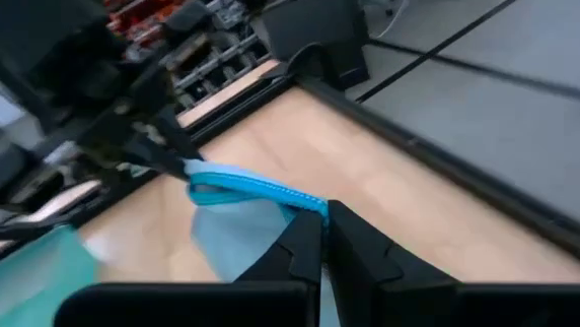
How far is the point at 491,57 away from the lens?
6.005ft

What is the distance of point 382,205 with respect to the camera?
336 millimetres

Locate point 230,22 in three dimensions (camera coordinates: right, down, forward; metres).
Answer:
(-0.385, -0.911, 2.108)

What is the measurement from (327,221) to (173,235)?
39.9 cm

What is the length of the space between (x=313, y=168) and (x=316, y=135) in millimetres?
68

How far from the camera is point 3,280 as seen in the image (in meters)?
0.462

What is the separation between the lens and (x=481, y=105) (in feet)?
5.234

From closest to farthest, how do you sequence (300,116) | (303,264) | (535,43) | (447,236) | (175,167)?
(303,264) < (175,167) < (447,236) < (300,116) < (535,43)

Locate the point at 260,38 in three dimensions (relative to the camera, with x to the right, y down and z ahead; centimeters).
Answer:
(-20.3, -84.7, 220.4)

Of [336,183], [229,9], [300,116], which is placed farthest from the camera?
[229,9]

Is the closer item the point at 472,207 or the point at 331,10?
the point at 472,207

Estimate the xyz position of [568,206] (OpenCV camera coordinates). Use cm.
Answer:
(92.1, 14.3, 108.1)

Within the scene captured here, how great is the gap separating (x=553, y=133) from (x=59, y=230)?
1.635 meters

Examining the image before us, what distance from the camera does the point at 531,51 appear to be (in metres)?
1.719

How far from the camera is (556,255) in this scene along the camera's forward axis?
23.8cm

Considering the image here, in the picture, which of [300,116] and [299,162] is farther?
[300,116]

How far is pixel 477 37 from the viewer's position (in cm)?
202.7

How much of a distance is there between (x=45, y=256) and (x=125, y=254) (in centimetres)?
12.1

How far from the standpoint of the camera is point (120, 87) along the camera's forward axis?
0.702 feet

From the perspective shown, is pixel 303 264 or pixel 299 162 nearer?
pixel 303 264

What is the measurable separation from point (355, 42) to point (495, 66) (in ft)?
2.539

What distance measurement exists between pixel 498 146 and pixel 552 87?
1.422ft

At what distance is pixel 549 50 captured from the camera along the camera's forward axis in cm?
167.0
